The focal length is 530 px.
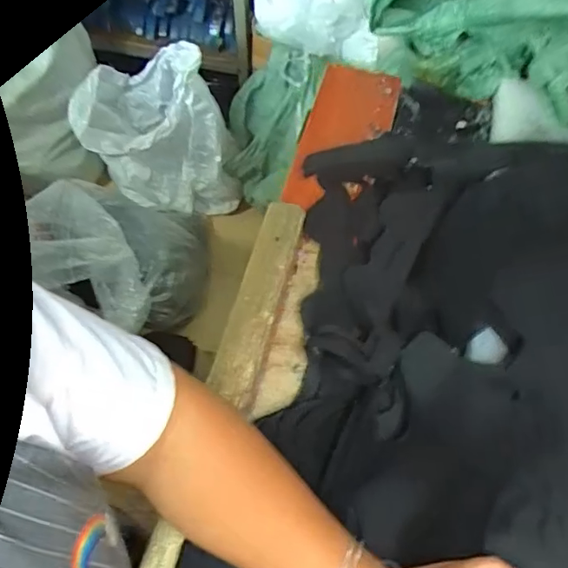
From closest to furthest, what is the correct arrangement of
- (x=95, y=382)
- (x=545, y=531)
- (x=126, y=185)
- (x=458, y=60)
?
1. (x=95, y=382)
2. (x=545, y=531)
3. (x=458, y=60)
4. (x=126, y=185)

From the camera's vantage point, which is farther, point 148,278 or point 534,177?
point 148,278

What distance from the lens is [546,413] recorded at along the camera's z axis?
17.90 inches

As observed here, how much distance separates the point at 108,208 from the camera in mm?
1414

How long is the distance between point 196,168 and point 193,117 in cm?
22.3

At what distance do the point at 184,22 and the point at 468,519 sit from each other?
149.7 centimetres

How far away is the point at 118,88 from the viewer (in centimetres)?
147.1

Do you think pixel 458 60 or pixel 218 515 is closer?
pixel 218 515

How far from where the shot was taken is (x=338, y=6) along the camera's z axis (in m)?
1.277

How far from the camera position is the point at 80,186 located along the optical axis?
1.394 meters

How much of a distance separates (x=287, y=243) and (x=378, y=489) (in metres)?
0.257

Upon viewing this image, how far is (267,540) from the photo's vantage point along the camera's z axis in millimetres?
373

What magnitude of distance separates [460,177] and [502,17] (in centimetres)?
29.1

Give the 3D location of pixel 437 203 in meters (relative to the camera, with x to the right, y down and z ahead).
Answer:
(0.180, -0.095, 0.625)

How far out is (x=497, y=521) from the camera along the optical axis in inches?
16.78

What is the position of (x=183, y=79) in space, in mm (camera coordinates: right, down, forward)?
(-235, -480, 1245)

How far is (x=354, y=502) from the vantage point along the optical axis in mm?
465

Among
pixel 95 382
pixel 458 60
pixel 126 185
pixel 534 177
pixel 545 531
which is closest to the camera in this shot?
pixel 95 382

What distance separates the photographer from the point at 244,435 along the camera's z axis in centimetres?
39.2

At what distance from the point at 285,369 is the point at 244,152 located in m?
1.129

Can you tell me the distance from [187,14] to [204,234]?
0.662m

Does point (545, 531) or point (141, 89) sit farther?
point (141, 89)

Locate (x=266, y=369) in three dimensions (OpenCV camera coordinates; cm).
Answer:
(-1.8, 8.5, 53.0)
